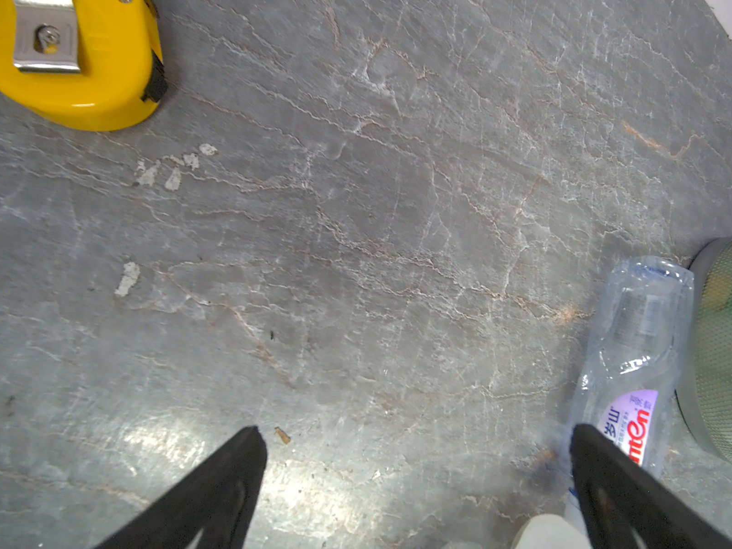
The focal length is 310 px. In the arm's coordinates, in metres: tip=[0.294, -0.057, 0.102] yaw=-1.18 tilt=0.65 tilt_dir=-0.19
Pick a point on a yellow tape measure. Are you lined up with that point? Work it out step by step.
Yellow tape measure: pixel (70, 62)
Going straight down, the gripper lands at: (346, 375)
Error right in the picture ~ -0.111 m
Error up in the picture ~ 0.127 m
Picture right, in the arm's axes = (cos(yaw), sin(yaw)) = (cos(-1.18), sin(-1.18)) = (0.381, -0.925)
Picture up, in the arm's axes = (-sin(yaw), cos(yaw)) = (0.925, 0.381)
Move = error right * picture right + error up * picture up = -0.111 * (0.381, -0.925) + 0.127 * (0.925, 0.381) = (0.075, 0.151) m
Target = tip + move = (0.294, -0.057) + (0.075, 0.151) = (0.369, 0.094) m
Length of the move = sqrt(0.075**2 + 0.151**2) = 0.169 m
Lined up (within 0.02 m)? 0.169 >= 0.02, so no
